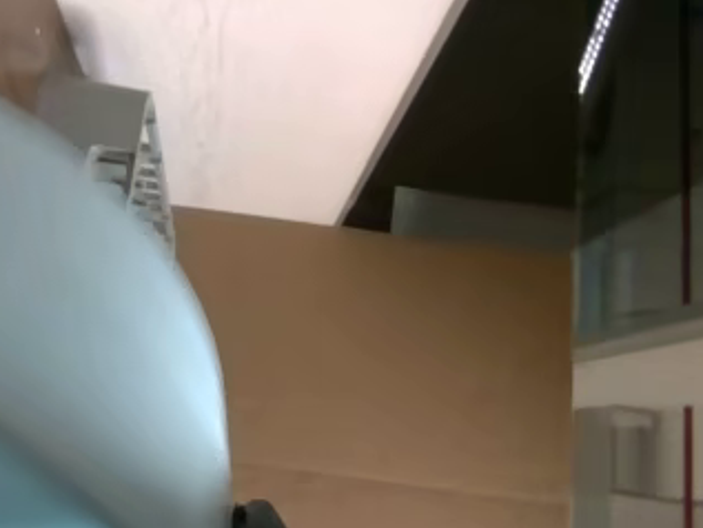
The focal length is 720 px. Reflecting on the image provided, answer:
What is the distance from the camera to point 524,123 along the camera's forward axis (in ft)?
3.189

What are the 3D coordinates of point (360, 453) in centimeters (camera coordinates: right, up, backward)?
(1.0, -31.0, -119.1)

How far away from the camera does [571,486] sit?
1252 millimetres

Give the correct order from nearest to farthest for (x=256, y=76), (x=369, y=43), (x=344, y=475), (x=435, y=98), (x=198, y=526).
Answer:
1. (x=198, y=526)
2. (x=369, y=43)
3. (x=256, y=76)
4. (x=435, y=98)
5. (x=344, y=475)

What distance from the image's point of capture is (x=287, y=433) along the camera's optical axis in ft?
3.856

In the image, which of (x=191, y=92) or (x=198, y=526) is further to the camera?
(x=191, y=92)

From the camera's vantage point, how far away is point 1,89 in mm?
528

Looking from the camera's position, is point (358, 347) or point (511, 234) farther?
point (511, 234)

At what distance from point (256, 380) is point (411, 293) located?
312 mm

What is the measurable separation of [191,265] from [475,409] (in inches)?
21.05

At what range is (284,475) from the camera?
1156mm

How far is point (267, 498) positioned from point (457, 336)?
424 mm

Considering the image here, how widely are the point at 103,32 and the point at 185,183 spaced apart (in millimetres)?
448

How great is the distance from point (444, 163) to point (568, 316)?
0.425m

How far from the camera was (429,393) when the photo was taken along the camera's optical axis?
1.243 metres

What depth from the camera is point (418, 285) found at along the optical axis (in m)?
1.301

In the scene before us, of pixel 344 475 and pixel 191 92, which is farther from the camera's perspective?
pixel 344 475

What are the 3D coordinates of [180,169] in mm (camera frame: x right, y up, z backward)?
(-261, 144, -1076)

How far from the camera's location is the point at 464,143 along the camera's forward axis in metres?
1.009

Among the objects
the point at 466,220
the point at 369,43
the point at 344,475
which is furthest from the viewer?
the point at 466,220

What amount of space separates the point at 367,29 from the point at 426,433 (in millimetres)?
734

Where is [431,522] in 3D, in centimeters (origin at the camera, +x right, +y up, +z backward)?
(12.3, -41.4, -118.3)

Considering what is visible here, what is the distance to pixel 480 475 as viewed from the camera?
1.221m
